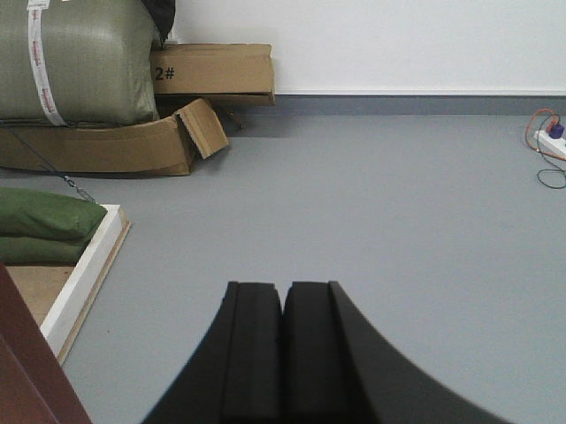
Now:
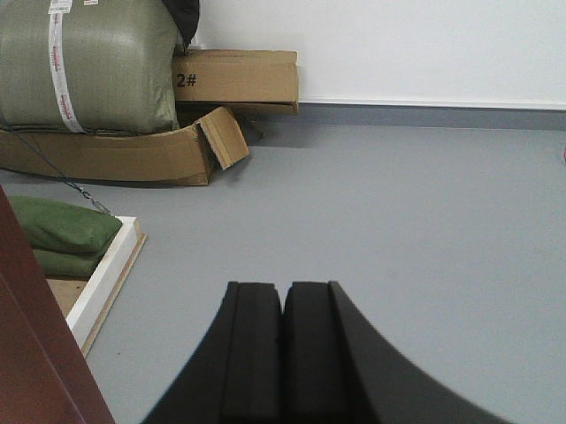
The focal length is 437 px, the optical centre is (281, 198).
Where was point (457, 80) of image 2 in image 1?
[424, 70]
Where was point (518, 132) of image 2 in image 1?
[483, 117]
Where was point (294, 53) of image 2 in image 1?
[269, 46]
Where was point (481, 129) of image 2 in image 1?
[448, 116]
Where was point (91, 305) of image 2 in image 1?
[80, 287]
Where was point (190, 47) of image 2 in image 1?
[167, 41]
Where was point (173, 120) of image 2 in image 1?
[153, 111]
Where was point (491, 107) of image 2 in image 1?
[457, 94]
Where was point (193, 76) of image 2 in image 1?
[171, 69]
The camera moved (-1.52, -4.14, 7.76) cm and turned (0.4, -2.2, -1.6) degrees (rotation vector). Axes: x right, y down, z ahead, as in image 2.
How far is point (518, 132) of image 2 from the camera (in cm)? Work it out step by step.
Same point in image 1: (483, 117)
Lens distortion: small
Without the rotation = (483, 117) rotated by (-0.4, 2.2, 1.6) degrees = (506, 125)
Parallax in x = 506 - 518 = -12 px
Pixels from centre = 506 - 281 = 225 px
Depth = (focal length * move right - pixels from centre * move ahead) / parallax = (437 * (-1.52) - 225 * 7.76) / (-12) = (-664.24 - 1746) / (-12) = -2410.24 / (-12) = 200.9 cm
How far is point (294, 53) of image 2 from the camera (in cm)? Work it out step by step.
Same point in image 1: (269, 46)
Lens distortion: small
Without the rotation = (269, 46) rotated by (-0.4, 2.2, 1.6) degrees = (290, 49)
Parallax in x = 290 - 294 = -4 px, too small to triangulate
Depth: about 185.3 cm
